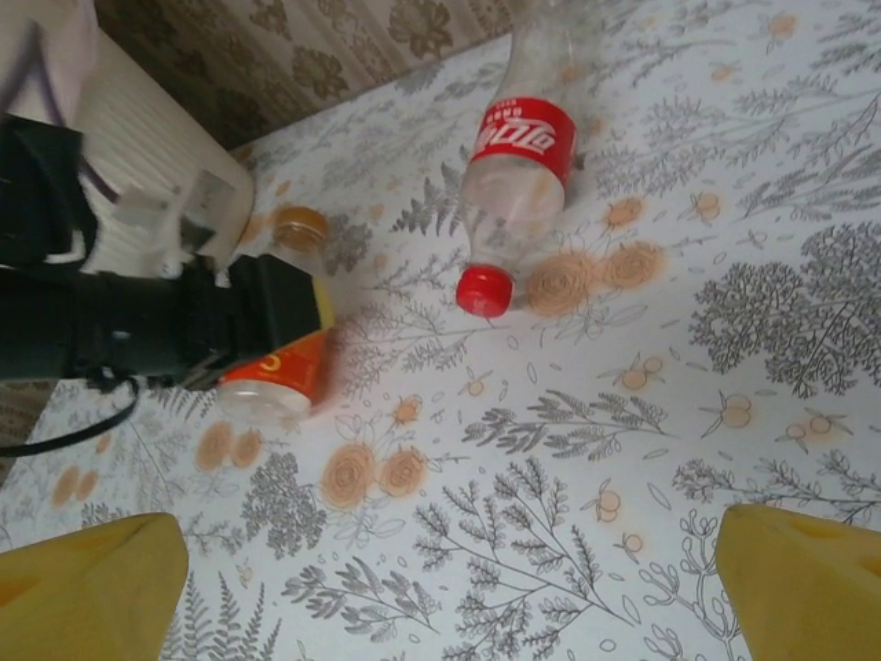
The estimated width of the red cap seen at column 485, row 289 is 2.9 cm.
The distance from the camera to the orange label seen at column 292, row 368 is 34.7 cm.
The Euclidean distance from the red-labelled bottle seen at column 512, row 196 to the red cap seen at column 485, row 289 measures 5.9 cm.
